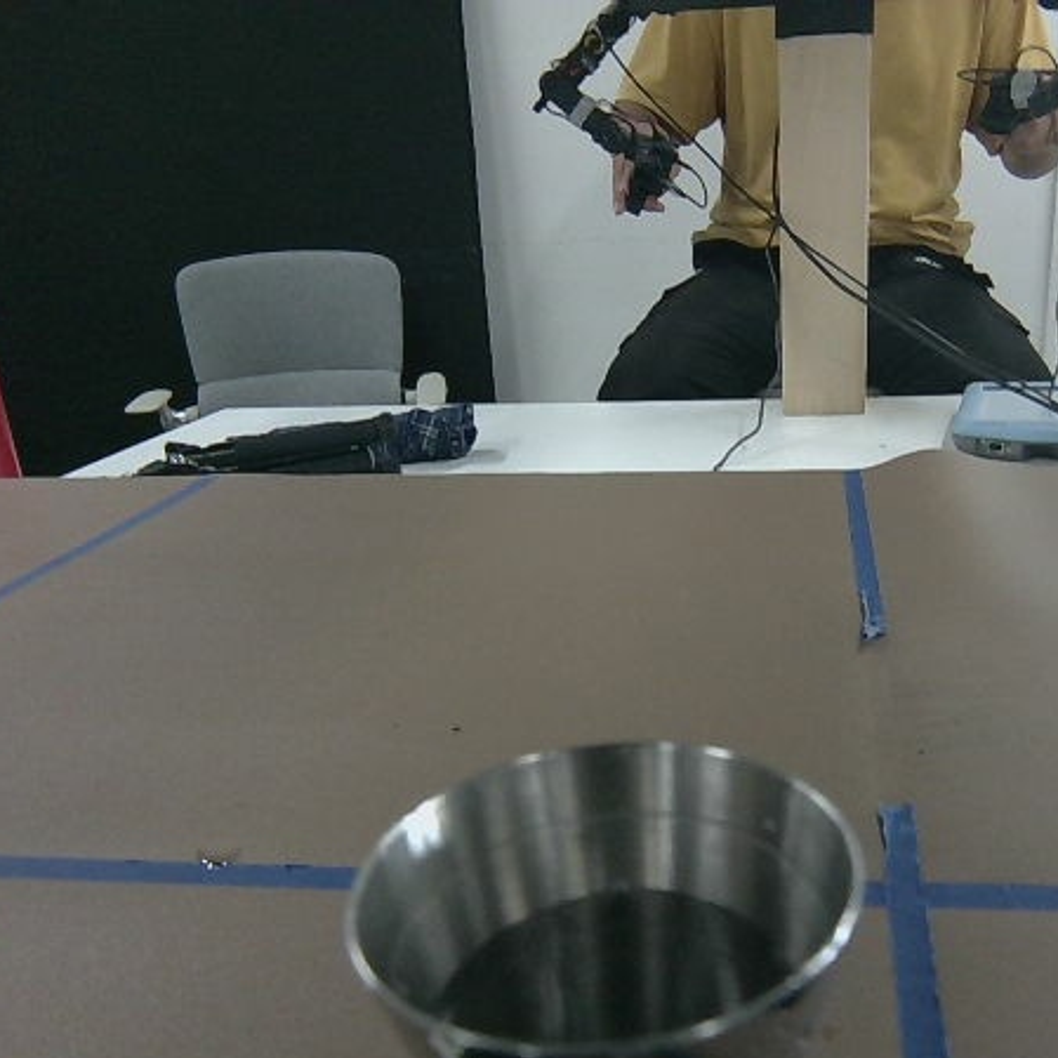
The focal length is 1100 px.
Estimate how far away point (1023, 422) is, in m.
1.05
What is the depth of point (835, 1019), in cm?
24.3
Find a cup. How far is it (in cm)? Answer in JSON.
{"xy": [599, 936], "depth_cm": 12.2}
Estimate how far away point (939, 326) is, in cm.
146.5
